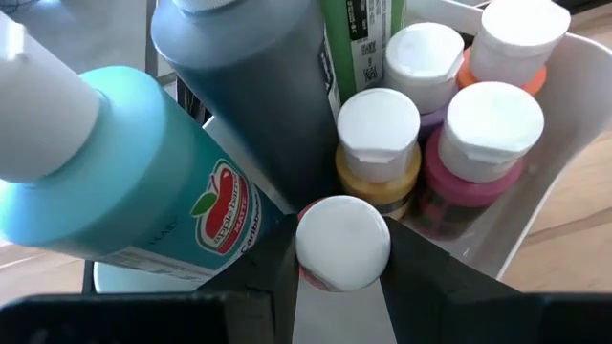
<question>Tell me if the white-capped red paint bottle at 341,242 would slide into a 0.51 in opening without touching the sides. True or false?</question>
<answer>False.</answer>
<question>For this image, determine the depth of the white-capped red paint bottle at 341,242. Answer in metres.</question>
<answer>0.086 m.</answer>
